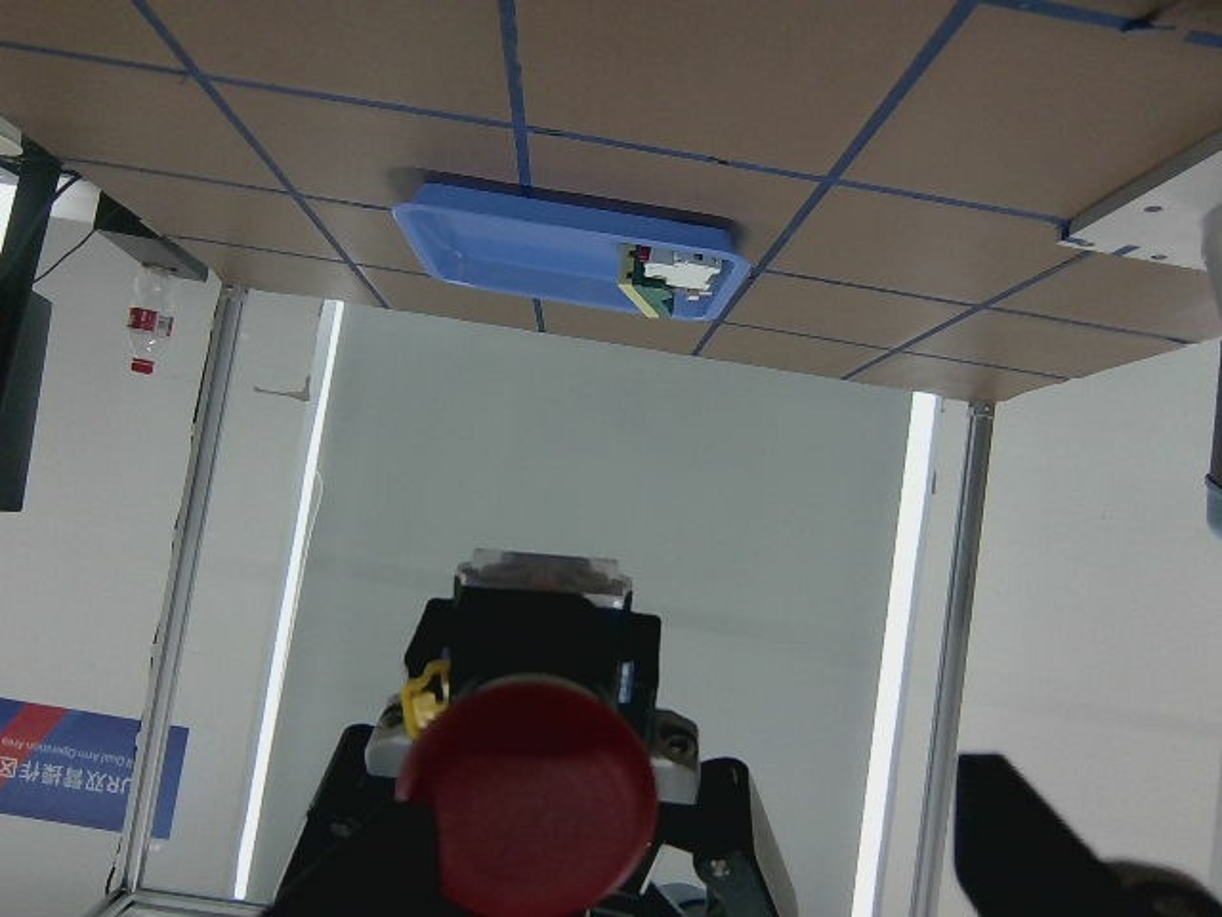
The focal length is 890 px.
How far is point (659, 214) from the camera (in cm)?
80.6
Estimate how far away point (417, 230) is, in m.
0.886
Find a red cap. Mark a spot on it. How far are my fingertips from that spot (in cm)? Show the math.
Where the fingertips would meet: pixel (680, 778), depth ≈ 16.0 cm
Red cap: pixel (531, 774), depth ≈ 12.8 cm
Forward = object depth - fingertip depth = 12.8 - 16.0 = -3.2 cm
Right of the fingertips ≈ -2.4 cm
Down from the fingertips ≈ -1.2 cm
Straight-line distance = sqrt(forward^2 + right^2 + down^2) = sqrt((-3.2)^2 + (-2.4)^2 + (-1.2)^2) = 4.2 cm
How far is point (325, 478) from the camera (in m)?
2.490
